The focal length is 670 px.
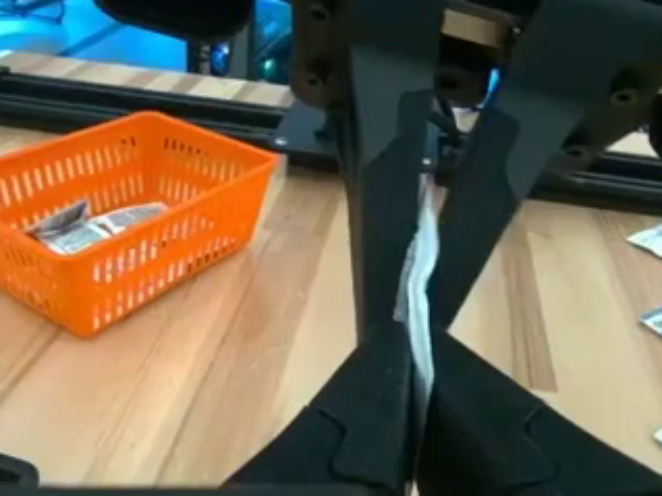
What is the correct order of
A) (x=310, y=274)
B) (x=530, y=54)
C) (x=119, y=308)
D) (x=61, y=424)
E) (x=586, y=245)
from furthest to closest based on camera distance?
(x=586, y=245), (x=310, y=274), (x=119, y=308), (x=61, y=424), (x=530, y=54)

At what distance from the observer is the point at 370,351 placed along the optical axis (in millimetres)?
93

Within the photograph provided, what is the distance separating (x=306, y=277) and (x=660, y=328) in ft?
0.687

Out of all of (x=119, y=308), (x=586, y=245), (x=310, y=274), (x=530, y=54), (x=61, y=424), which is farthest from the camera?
(x=586, y=245)

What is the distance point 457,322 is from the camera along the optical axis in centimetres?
37.8

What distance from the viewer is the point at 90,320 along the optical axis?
1.094ft

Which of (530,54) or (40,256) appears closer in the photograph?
(530,54)

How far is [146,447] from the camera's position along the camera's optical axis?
0.286 m

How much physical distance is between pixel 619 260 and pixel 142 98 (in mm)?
421

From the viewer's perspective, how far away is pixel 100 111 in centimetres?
57.1

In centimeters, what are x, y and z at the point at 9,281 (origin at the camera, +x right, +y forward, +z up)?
(-16.7, 35.2, -1.7)

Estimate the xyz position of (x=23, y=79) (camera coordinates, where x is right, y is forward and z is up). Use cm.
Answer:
(-27.9, 61.3, 15.3)

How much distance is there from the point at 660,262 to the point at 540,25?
1.221 ft

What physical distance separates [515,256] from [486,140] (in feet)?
1.050

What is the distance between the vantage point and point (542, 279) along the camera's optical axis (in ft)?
1.390

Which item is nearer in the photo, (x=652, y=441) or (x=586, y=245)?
(x=652, y=441)

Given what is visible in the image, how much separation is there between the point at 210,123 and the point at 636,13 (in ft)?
1.593

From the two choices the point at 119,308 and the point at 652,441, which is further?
the point at 119,308

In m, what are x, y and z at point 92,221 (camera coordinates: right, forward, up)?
(-0.146, 0.414, 0.017)

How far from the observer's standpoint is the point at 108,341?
1.120 ft

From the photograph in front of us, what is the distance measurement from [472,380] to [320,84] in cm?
9.5

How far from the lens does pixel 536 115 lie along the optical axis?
13.9 cm

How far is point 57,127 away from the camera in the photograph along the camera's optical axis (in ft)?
1.836
